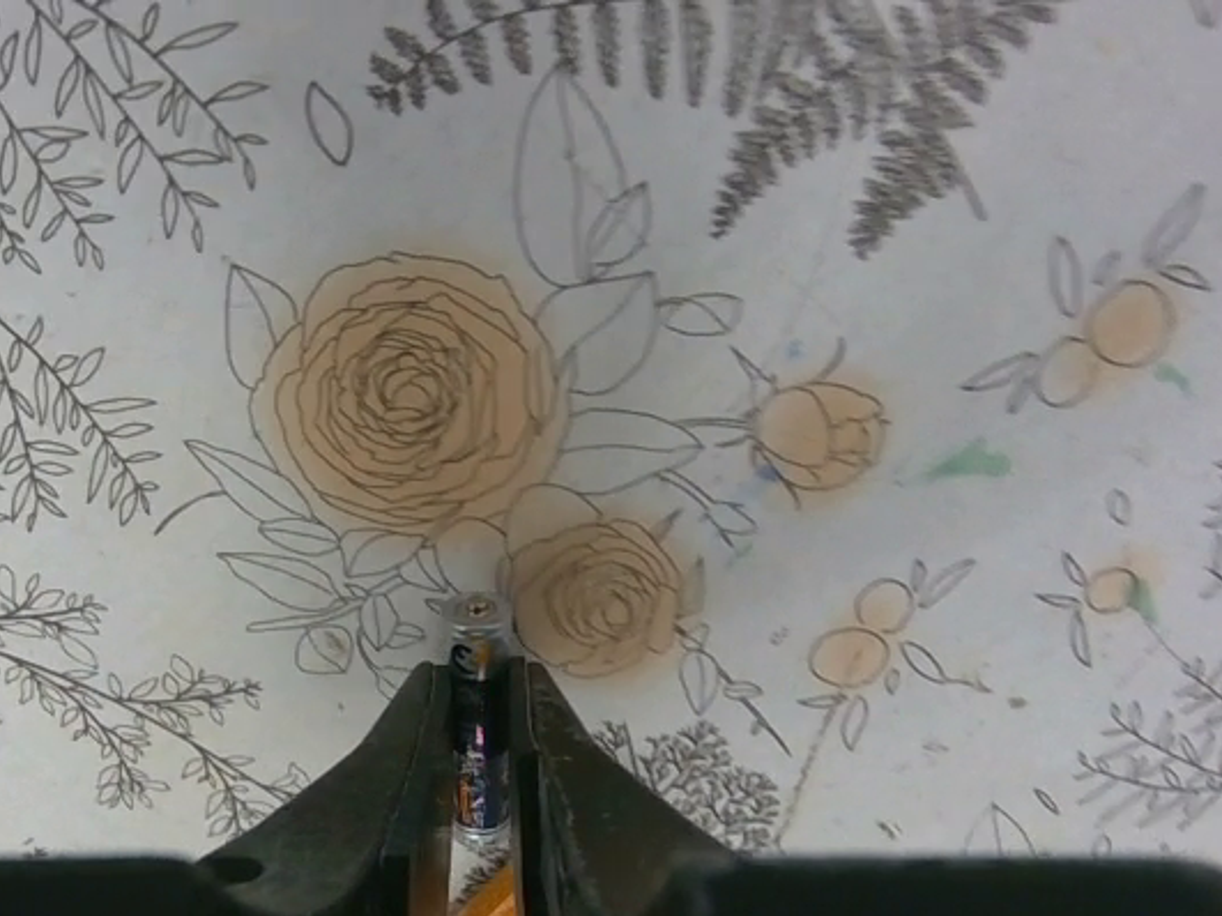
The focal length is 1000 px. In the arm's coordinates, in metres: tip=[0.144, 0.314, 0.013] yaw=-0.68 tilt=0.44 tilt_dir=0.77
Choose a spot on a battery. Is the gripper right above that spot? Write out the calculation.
Battery: pixel (479, 622)
Going straight down, the gripper lands at: (479, 676)
Error right in the picture ≈ 0.000 m
Error up in the picture ≈ 0.008 m
Picture right, in the arm's axes = (cos(yaw), sin(yaw)) = (cos(-0.68), sin(-0.68)) = (0.778, -0.629)
Picture up, in the arm's axes = (-sin(yaw), cos(yaw)) = (0.629, 0.778)
Move = error right × picture right + error up × picture up = 0.000 × (0.778, -0.629) + 0.008 × (0.629, 0.778) = (0.005, 0.006) m
Target = tip + move = (0.144, 0.314) + (0.005, 0.006) = (0.149, 0.320) m
Length of the move = √(0.005² + 0.006²) = 0.008 m
Lined up (within 0.02 m)? 0.008 < 0.02, so yes
